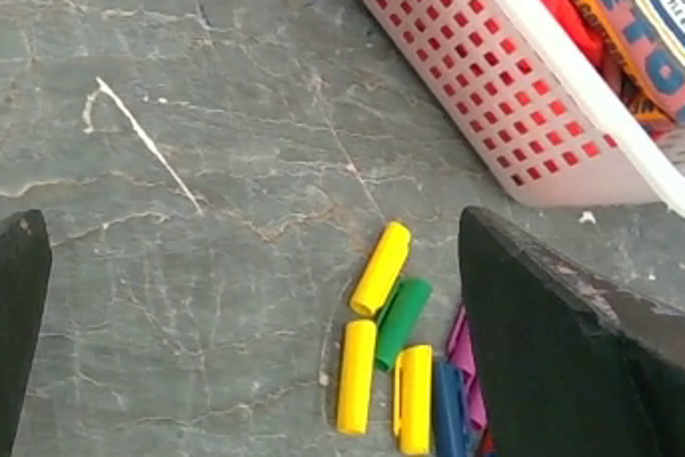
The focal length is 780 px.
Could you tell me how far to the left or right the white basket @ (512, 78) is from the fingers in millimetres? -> right by 105mm
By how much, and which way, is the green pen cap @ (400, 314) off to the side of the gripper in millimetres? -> right by 58mm
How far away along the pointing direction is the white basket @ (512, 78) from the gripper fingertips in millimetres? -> approx. 137mm
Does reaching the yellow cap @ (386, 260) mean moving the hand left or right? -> right
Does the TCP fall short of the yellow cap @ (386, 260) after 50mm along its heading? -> yep
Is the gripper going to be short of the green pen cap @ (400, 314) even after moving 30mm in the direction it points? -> yep
